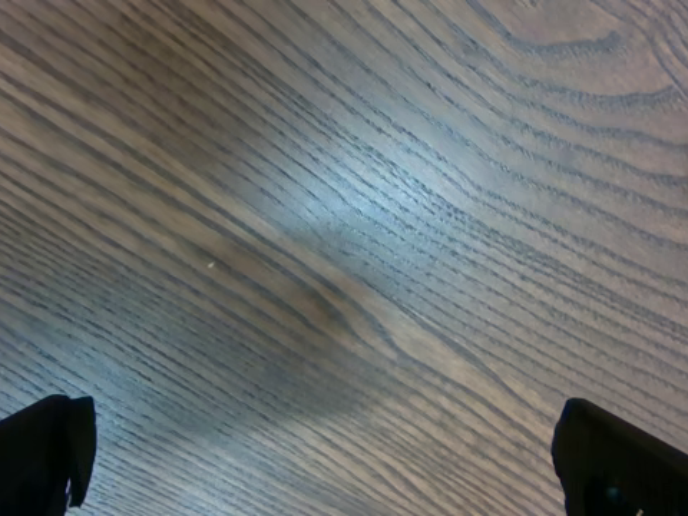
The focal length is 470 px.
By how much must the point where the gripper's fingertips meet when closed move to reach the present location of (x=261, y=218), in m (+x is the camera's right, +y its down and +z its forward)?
(-0.019, -0.047, 0.058)

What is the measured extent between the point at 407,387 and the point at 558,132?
0.106 m

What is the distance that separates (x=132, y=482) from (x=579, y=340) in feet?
0.578

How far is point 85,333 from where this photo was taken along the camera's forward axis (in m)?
0.147

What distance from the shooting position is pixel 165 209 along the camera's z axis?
14.6 centimetres

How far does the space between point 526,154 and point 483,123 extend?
20mm

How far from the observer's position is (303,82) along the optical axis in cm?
14.8

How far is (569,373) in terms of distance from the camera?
190mm

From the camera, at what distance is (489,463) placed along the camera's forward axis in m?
0.190

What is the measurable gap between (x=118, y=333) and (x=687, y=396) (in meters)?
0.227

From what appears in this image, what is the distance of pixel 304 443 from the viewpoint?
0.562ft

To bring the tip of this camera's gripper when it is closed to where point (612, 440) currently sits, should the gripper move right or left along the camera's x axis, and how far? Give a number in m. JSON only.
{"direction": "right", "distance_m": 0.053}

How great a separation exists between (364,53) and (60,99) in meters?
0.095

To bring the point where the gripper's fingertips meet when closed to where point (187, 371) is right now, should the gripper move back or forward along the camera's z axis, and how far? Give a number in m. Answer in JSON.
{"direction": "forward", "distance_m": 0.062}

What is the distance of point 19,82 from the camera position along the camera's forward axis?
13.1 centimetres

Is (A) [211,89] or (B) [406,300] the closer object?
(A) [211,89]

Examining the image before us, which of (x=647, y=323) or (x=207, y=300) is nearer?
(x=207, y=300)

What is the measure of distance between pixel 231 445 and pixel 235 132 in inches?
4.32

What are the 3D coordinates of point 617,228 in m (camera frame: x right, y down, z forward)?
(0.102, -0.011, 0.183)

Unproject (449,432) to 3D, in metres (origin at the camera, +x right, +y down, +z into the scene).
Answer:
(0.040, 0.067, 0.183)

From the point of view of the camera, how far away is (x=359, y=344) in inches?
6.64

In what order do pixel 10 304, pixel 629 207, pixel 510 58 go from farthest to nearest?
pixel 629 207
pixel 510 58
pixel 10 304

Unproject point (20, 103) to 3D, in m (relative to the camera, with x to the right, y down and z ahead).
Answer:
(-0.097, -0.046, 0.132)

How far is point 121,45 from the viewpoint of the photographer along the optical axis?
0.135 meters

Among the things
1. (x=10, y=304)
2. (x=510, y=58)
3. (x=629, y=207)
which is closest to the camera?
(x=10, y=304)

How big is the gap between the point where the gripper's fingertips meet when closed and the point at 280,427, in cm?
8.0

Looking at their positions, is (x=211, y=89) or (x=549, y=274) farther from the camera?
(x=549, y=274)
